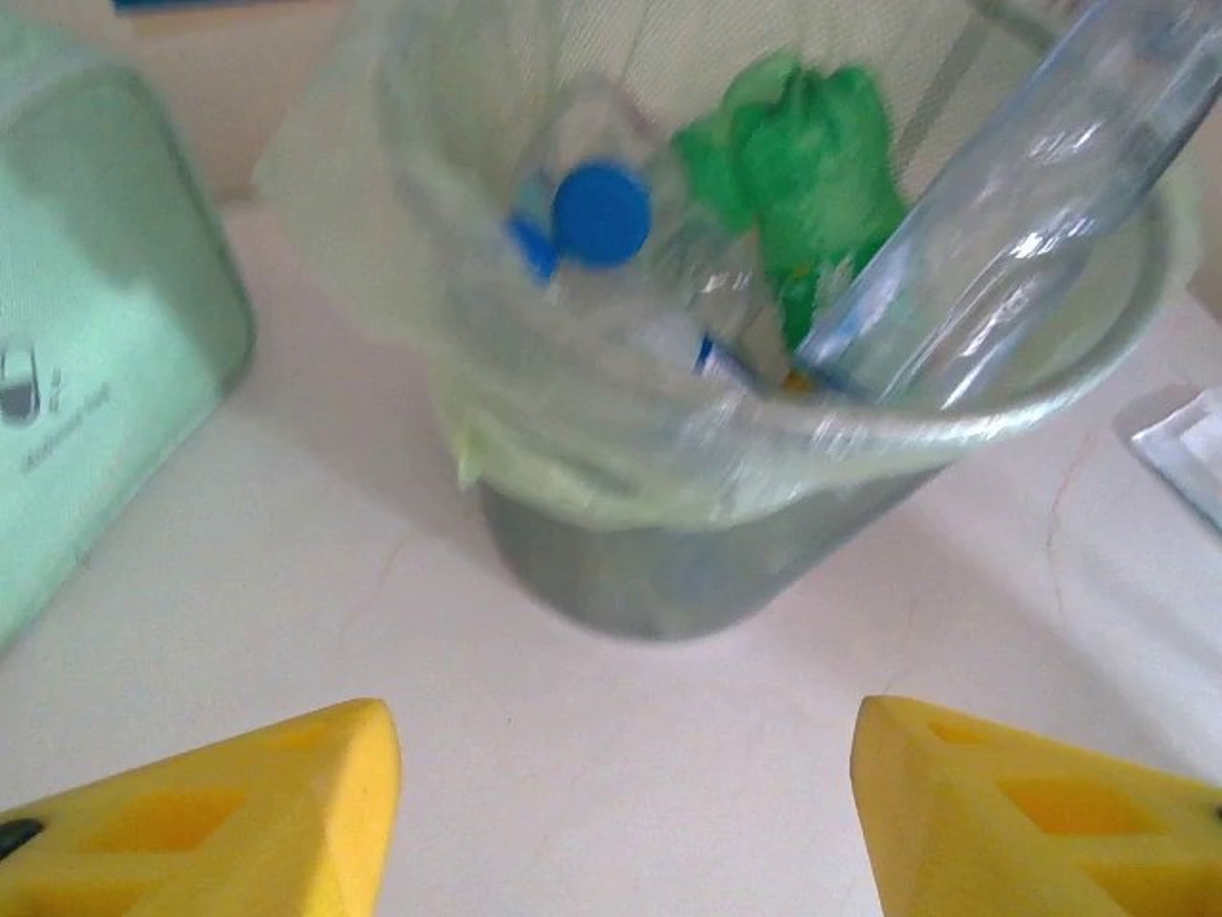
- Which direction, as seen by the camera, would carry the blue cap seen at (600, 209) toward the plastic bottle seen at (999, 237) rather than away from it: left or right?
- Right
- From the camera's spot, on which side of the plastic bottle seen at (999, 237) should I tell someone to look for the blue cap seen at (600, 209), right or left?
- Left
